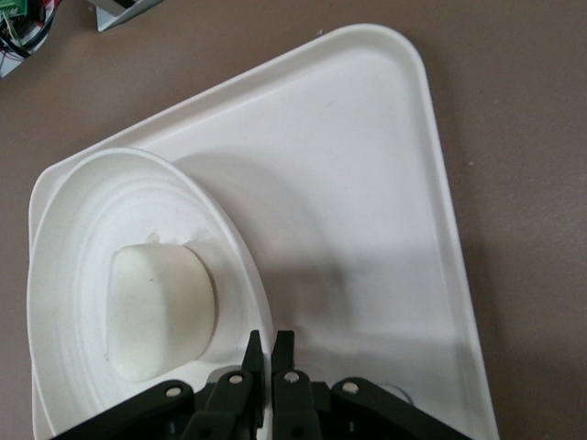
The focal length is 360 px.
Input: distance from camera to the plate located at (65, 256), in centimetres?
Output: ~22.5 cm
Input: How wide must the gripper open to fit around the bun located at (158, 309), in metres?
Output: ~0.055 m
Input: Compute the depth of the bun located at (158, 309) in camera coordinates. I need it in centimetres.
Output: ~16.7 cm
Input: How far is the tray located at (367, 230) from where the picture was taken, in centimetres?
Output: ~15.7 cm
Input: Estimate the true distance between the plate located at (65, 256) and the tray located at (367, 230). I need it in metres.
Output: ~0.192 m
